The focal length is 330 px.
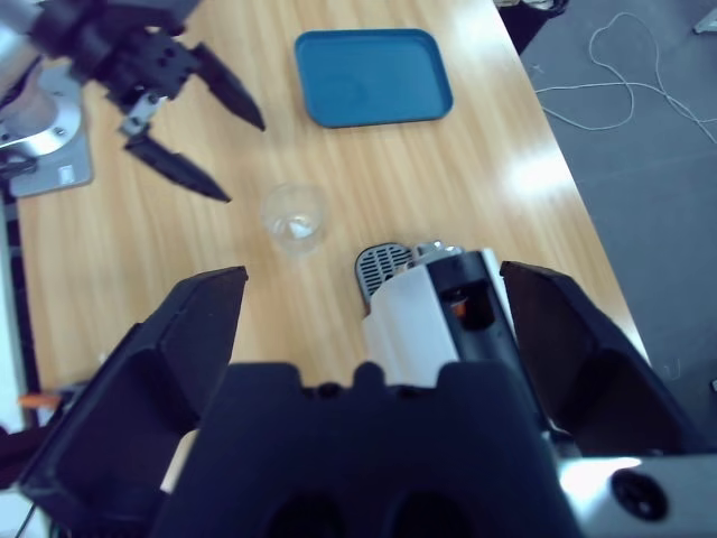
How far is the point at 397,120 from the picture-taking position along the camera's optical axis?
0.520 m

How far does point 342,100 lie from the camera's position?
1.687 ft

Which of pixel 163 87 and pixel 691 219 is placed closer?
pixel 163 87

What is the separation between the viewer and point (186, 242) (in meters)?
0.435

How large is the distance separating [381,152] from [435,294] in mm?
334

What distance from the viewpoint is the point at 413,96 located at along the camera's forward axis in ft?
1.760

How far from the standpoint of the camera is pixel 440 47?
568 millimetres

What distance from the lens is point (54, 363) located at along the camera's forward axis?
0.381 metres

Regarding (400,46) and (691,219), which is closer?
(400,46)

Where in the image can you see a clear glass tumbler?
[295, 216]

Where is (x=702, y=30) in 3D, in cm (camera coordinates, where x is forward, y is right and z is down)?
(189.9, 207.6, -157.2)

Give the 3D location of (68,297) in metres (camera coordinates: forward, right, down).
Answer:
(0.398, -0.363, 0.016)

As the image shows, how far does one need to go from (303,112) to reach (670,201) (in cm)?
185.9

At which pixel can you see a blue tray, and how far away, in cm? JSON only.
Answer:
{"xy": [373, 77], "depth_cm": 53.2}

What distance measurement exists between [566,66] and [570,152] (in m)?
0.484

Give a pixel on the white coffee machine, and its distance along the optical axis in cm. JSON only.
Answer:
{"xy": [431, 302], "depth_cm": 25.0}

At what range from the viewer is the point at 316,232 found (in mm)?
467

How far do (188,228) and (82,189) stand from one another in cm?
14.4

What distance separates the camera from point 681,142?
1.644 metres

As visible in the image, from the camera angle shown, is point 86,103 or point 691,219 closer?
point 86,103
